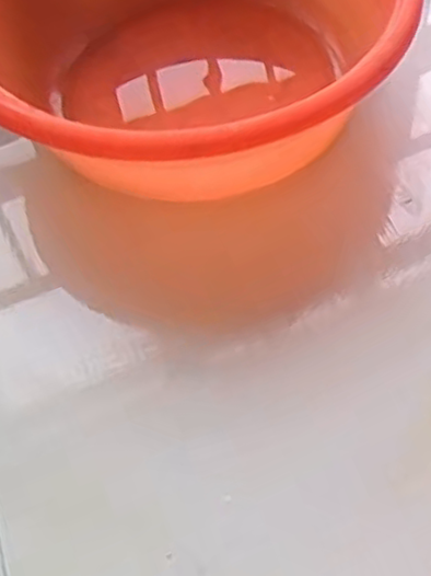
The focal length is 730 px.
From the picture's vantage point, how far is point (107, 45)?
0.756m

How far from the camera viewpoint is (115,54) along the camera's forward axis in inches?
30.03

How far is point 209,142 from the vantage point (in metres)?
0.499

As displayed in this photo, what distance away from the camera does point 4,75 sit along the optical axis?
2.244 ft

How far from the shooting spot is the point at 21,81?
697mm

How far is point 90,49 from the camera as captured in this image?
0.741 meters

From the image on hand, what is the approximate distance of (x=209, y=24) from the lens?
79.7 cm
